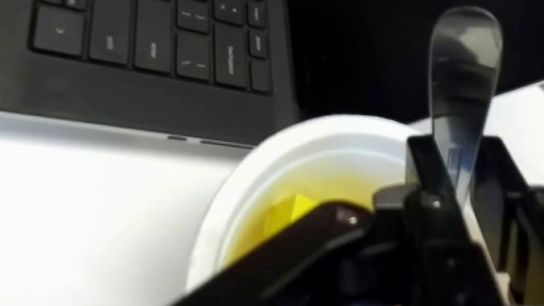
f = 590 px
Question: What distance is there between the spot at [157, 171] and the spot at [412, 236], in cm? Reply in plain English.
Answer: The actual distance between the spot at [157, 171] and the spot at [412, 236] is close to 16.2 cm.

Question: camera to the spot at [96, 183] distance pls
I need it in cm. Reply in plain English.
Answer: The depth at the spot at [96, 183] is 24.2 cm.

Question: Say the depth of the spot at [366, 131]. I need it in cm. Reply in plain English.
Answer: From the lens, the spot at [366, 131] is about 21.6 cm away.

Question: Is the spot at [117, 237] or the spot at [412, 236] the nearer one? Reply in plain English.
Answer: Comparing how far the spot at [117, 237] and the spot at [412, 236] are from the camera, the nearer is the spot at [412, 236].

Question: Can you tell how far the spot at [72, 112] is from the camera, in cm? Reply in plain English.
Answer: The camera is separated from the spot at [72, 112] by 24.1 cm.

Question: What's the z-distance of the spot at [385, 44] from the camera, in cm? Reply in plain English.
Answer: The distance between the lens and the spot at [385, 44] is 28.1 cm.

